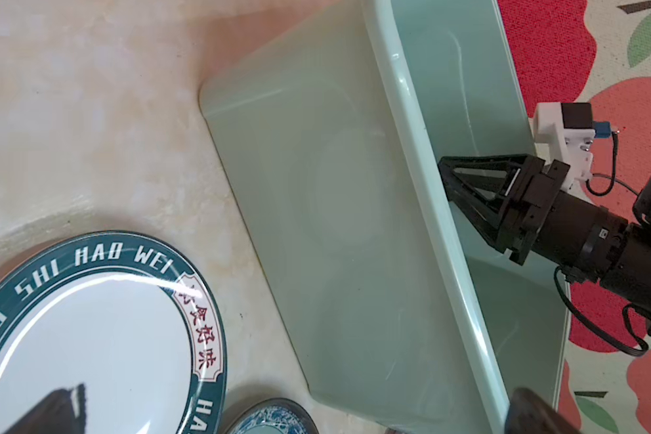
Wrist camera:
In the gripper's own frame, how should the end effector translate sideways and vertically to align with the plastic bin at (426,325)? right: 89mm / down: 138mm
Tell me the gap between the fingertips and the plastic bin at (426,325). 224mm
